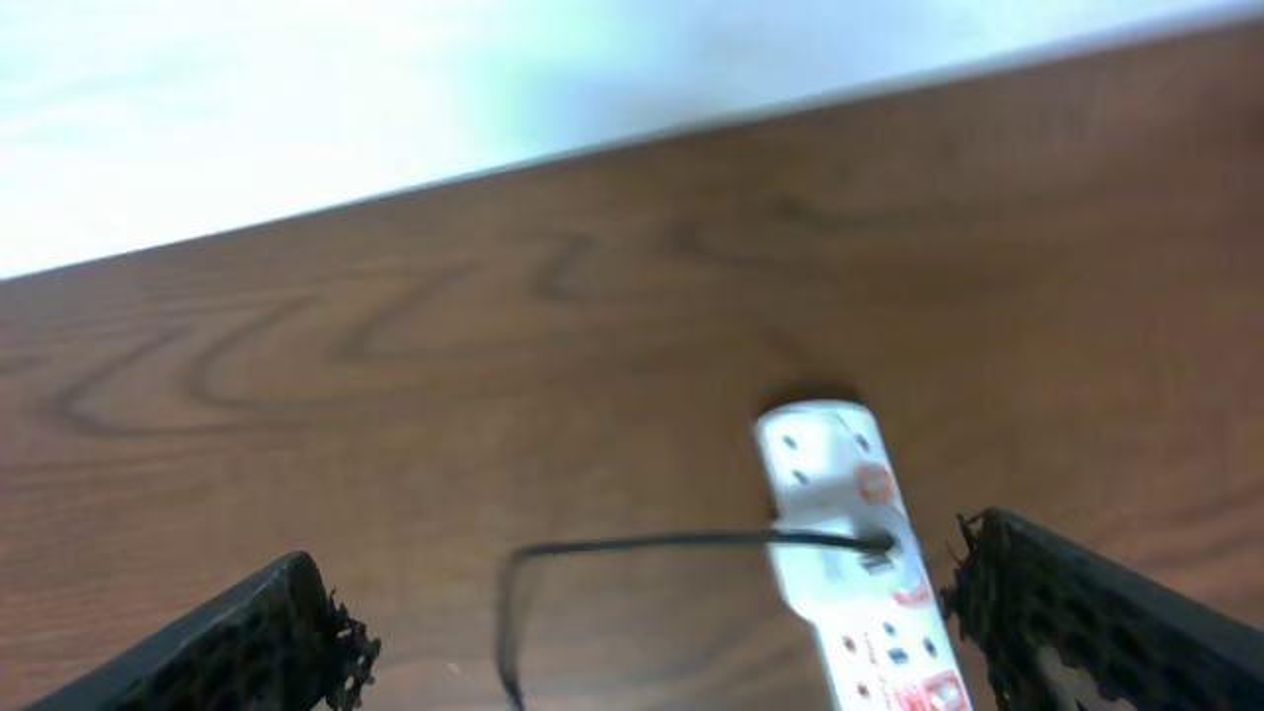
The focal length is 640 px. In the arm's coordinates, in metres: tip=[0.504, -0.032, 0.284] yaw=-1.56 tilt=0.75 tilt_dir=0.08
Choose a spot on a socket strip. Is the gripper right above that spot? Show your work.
Socket strip: at (862, 595)
Going straight down, the gripper lands at: (656, 573)
Offset right in the picture ≈ 0.102 m
Offset up in the picture ≈ -0.009 m
Picture right, in the arm's axes = (cos(yaw), sin(yaw)) = (cos(-1.56), sin(-1.56)) = (0.011, -1.000)
Picture up, in the arm's axes = (-sin(yaw), cos(yaw)) = (1.000, 0.011)
Move = offset right × picture right + offset up × picture up = 0.102 × (0.011, -1.000) + (-0.009) × (1.000, 0.011) = (-0.008, -0.102) m
Goal = tip + move = (0.504, -0.032) + (-0.008, -0.102) = (0.496, -0.134) m
Distance to move = √((-0.008)² + (-0.102)²) = 0.102 m
Lined up (within 0.02 m)? 0.102 ≥ 0.02, so no
